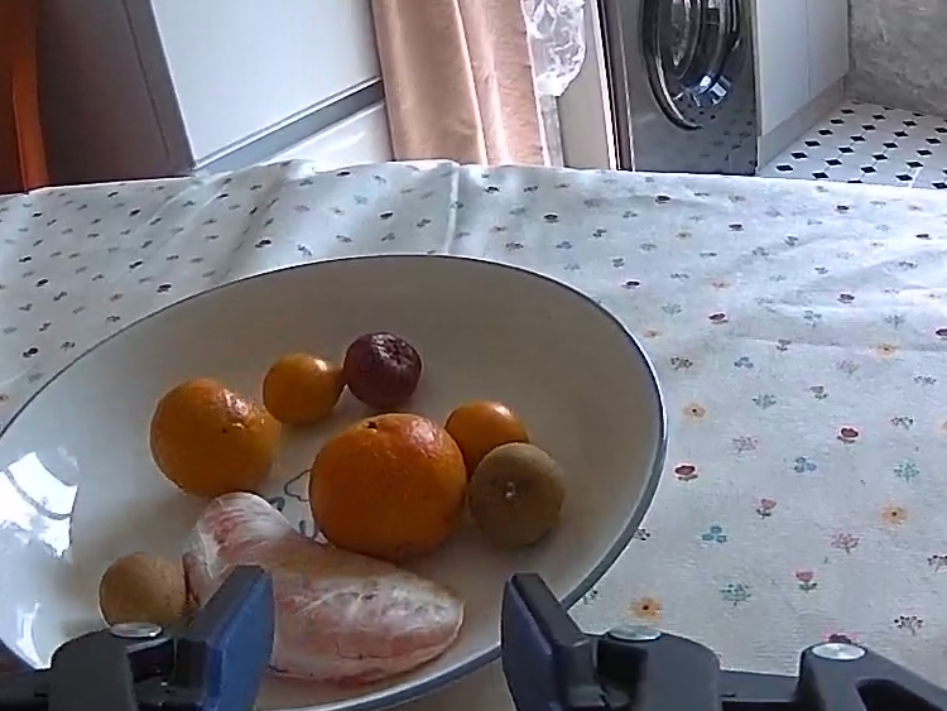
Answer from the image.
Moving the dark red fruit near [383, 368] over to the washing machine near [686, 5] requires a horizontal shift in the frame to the right.
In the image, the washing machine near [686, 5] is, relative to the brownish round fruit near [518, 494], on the right.
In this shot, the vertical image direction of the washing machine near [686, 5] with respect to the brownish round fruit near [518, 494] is up.
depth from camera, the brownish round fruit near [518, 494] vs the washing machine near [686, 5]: closer
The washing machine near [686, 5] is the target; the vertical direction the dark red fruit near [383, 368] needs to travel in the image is up.
